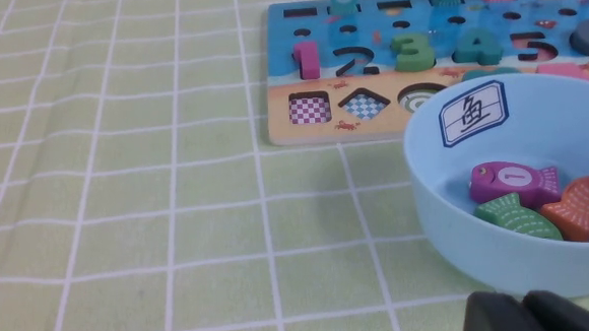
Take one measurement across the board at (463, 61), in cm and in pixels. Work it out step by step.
Physical size ≈ 20.0 cm
Edges: (267, 75), (582, 53)
Size in pixels = √((582 - 267)² + (75 - 53)²) = 316 px
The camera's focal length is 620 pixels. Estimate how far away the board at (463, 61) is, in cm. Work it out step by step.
Distance from the camera = focal length · physical size / size in pixels = 620 · 20.0 / 316 = 39.2 cm
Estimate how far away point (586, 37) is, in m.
0.391
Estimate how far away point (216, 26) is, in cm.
47.3
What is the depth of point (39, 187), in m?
0.340
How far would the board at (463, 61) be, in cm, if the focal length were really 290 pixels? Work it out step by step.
Distance from the camera = focal length · physical size / size in pixels = 290 · 20.0 / 316 = 18.4 cm
